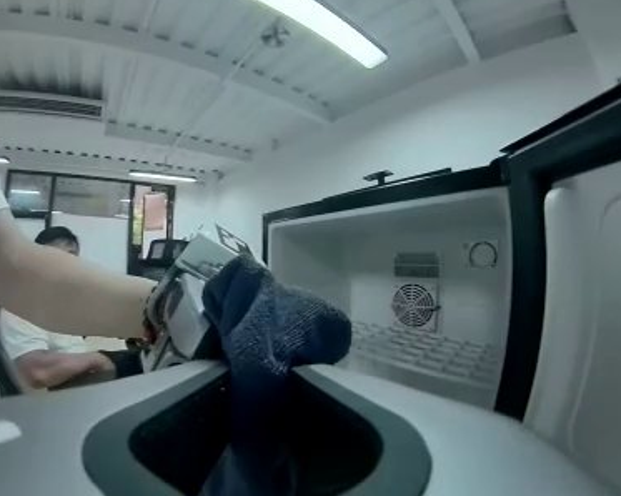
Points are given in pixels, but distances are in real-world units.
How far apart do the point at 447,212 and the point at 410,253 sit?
0.712ft

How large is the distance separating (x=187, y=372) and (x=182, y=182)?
4.723m

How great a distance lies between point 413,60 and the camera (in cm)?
198.5

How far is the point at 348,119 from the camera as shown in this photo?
281.6 centimetres

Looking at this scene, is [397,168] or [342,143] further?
[342,143]

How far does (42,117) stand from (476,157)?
4321mm

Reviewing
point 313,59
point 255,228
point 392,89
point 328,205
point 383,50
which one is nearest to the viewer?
point 328,205

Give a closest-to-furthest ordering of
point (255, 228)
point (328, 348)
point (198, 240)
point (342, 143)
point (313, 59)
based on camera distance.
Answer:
point (328, 348)
point (198, 240)
point (313, 59)
point (342, 143)
point (255, 228)

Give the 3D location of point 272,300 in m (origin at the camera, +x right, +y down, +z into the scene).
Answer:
(-0.015, 0.022, 0.102)

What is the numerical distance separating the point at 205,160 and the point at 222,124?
1098mm

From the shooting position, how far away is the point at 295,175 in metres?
3.361

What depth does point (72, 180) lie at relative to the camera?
9.782 feet

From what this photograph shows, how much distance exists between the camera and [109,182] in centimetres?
337.9

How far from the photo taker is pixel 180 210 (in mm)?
4010

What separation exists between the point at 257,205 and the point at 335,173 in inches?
59.18

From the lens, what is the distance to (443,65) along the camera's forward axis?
78.97 inches

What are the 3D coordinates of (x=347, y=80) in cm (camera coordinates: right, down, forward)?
(43.5, -172.1, 234.6)

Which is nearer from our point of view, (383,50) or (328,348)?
(328,348)

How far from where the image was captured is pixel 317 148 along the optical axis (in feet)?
10.243

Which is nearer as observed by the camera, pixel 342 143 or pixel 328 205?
pixel 328 205

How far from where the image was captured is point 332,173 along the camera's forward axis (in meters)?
2.939

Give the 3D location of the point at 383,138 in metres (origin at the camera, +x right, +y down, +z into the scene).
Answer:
(0.786, -1.117, 2.502)

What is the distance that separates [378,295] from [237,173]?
4.132 meters
